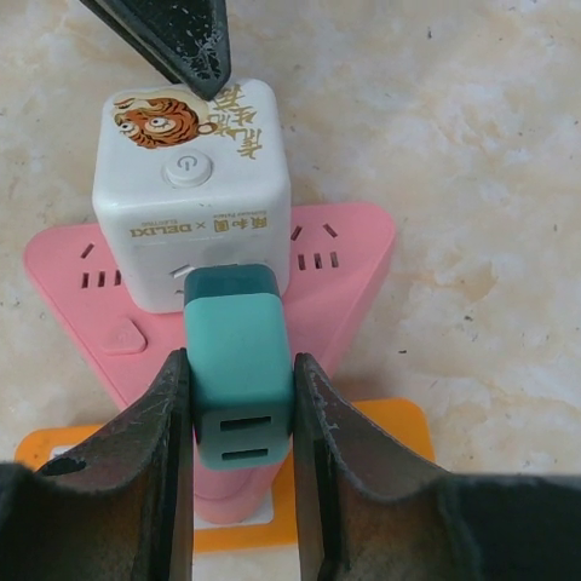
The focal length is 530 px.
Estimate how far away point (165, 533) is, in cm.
7.5
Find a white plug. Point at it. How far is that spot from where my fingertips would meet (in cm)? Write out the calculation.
Where the fingertips would meet: at (251, 366), depth ≈ 14.9 cm
White plug: at (191, 176), depth ≈ 14.4 cm
Forward = object depth - fingertip depth = 14.4 - 14.9 = -0.5 cm
Right of the fingertips ≈ -1.6 cm
Down from the fingertips ≈ -5.3 cm
Straight-line distance = √(forward² + right² + down²) = √((-0.5)² + (-1.6)² + (-5.3)²) = 5.6 cm
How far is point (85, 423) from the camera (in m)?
0.232
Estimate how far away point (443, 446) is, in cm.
23.2
